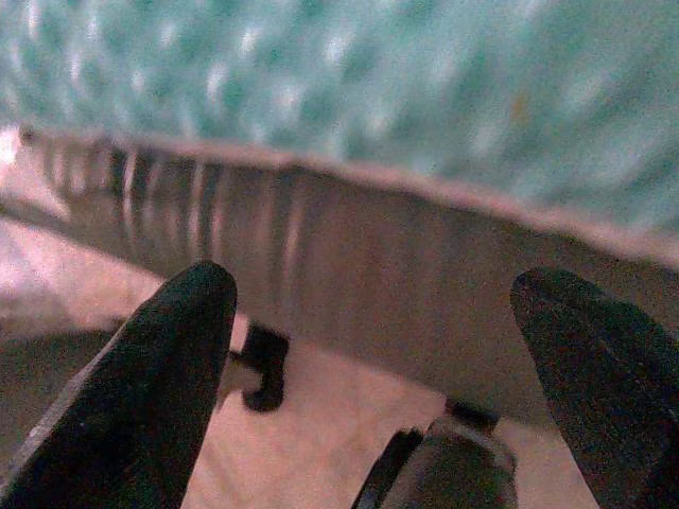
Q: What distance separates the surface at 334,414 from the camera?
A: 72.6 cm.
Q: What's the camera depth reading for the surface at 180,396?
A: 6.8 cm.
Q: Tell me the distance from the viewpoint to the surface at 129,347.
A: 6.6 cm.
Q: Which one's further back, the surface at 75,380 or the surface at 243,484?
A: The surface at 243,484.
